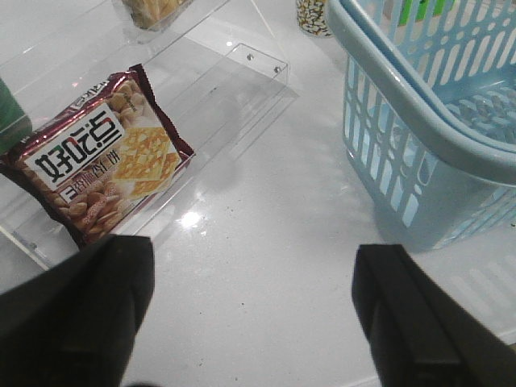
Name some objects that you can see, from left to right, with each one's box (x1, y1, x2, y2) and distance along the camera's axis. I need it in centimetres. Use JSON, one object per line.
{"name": "green object", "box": [0, 79, 32, 154], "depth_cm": 32.8}
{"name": "brown snack bag", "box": [0, 64, 194, 248], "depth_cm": 35.7}
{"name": "clear plastic tray", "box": [0, 0, 295, 268], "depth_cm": 54.6}
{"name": "light blue plastic basket", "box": [327, 0, 516, 250], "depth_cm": 23.1}

